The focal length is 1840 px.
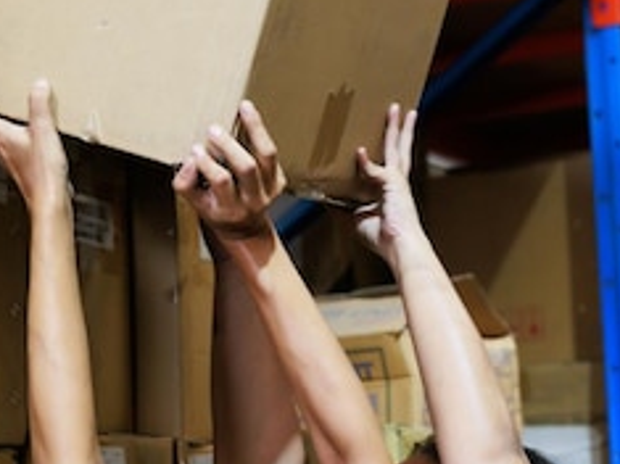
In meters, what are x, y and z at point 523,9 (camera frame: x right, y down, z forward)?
(0.44, -0.46, 3.76)

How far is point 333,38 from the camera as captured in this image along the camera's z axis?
215 cm

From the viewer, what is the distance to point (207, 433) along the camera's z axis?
234 centimetres

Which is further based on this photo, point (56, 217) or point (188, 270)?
point (188, 270)

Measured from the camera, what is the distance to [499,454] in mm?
2155

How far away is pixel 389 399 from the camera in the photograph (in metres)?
2.94

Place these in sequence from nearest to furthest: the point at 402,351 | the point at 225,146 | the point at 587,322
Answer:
the point at 225,146 < the point at 402,351 < the point at 587,322

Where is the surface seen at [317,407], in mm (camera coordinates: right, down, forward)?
(9, 195, 2050)

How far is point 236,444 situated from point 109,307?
23cm

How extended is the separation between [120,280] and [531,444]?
1.64 m

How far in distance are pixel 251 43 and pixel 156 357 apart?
498 millimetres

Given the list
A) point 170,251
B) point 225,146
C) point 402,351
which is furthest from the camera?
point 402,351

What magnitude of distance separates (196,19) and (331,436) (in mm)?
482

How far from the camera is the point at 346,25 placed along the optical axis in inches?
85.7

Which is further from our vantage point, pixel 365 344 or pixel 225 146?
pixel 365 344

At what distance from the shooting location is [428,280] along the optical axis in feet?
7.55

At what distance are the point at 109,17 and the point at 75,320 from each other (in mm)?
335

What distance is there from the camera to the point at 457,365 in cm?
222

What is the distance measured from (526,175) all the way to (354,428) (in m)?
1.89

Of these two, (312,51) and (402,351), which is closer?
(312,51)

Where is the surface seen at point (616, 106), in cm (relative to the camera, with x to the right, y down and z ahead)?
(60, -25, 357)

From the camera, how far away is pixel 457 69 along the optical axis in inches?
157

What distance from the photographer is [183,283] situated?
7.66 feet
